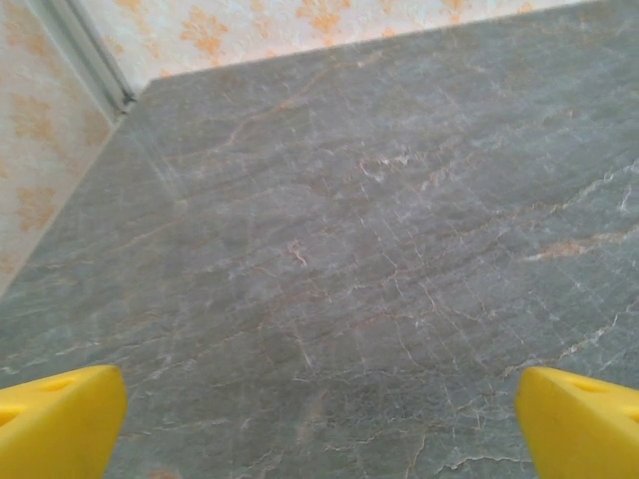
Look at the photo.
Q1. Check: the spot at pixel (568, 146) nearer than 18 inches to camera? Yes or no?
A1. yes

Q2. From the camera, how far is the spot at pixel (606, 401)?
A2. 72 millimetres

